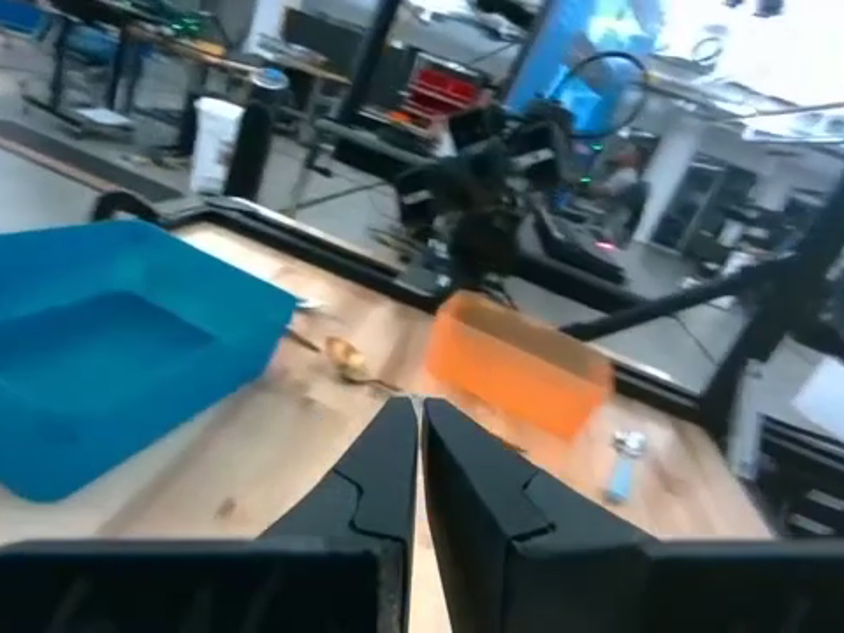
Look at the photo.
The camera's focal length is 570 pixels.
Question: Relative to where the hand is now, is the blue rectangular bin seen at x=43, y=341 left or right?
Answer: left

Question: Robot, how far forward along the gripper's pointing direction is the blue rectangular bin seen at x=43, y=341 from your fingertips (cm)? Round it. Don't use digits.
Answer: twenty-nine centimetres

